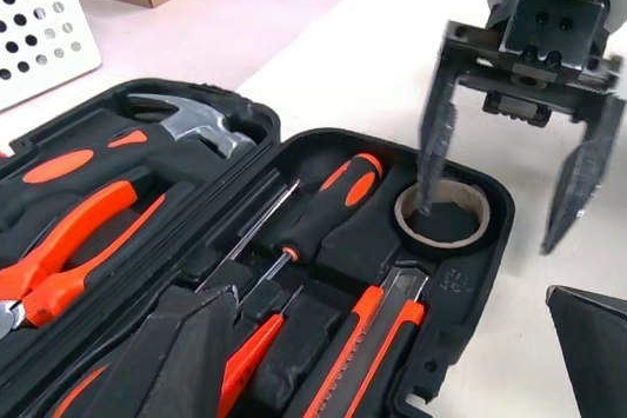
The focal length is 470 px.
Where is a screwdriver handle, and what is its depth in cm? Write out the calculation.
Position in the image: (347, 188)
Endpoints: (317, 193), (345, 219)
Span in pixels = √((345 - 317)² + (219 - 193)²) = 38 px
True span ≈ 2.1 cm
Depth = focal length · true span / span in pixels = 470 · 2.1 / 38 = 26.0 cm
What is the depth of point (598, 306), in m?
0.084
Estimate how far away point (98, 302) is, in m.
0.200
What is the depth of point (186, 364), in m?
0.075
